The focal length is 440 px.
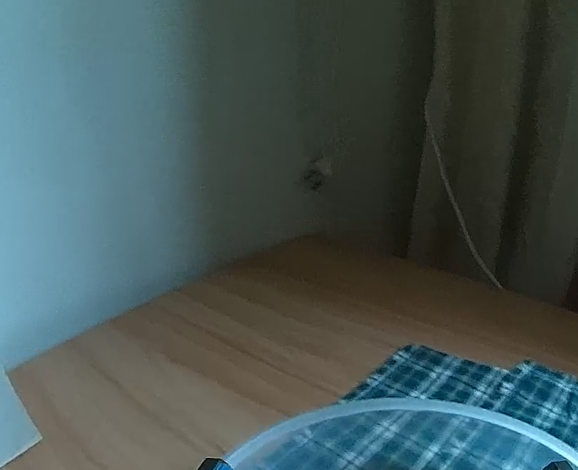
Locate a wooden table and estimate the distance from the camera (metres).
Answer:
(240,345), 0.351 metres

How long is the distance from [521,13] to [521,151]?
22.0cm

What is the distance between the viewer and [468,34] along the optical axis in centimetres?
58.6

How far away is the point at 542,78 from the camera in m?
0.56

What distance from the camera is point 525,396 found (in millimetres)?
263

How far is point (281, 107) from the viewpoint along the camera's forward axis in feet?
1.74

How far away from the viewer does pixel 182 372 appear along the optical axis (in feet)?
1.04

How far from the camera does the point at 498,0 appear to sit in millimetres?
543

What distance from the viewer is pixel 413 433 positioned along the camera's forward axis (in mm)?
233

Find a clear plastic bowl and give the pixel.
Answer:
(313,433)

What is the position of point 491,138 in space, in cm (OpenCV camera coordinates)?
(28.9, -15.6, 59.8)

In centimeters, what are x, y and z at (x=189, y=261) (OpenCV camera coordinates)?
(-11.2, 2.6, 48.8)

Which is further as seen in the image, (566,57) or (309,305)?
(566,57)

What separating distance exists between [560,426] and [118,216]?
424 millimetres

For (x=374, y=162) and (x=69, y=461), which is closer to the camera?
(x=69, y=461)

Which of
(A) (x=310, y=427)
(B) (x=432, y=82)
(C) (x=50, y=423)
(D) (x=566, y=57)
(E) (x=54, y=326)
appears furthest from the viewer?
(B) (x=432, y=82)

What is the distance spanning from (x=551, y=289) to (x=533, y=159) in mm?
201

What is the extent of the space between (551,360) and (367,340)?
16.1cm

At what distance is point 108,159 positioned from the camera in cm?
40.3
